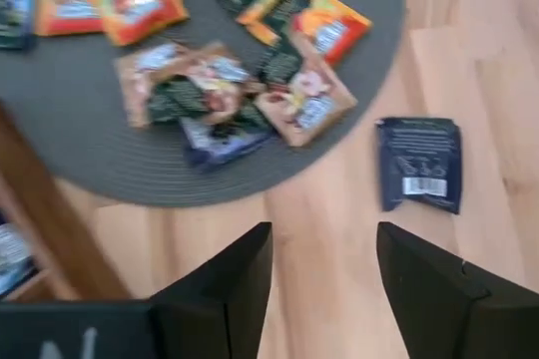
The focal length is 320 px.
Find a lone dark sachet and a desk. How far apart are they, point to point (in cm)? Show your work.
Lone dark sachet: at (420, 164), depth ≈ 23.5 cm
Desk: at (534, 119), depth ≈ 25.4 cm
Offset in the image plane ≈ 10.5 cm
Depth offset = 25.4 − 23.5 = 1.9 cm
Straight-line distance = √(offset in the image plane² + depth offset²) = √(10.5² + 1.9²) = 10.7 cm
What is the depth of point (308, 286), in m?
0.241
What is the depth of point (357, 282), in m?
0.240
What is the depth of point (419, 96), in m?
0.258
